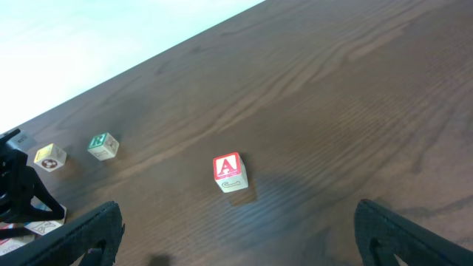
Q1. Euclidean distance, fingertips → the cube at [229, 166]? Round it. Answer in a sentence.
A1. Right now, the cube at [229, 166] is 6 inches from the gripper tips.

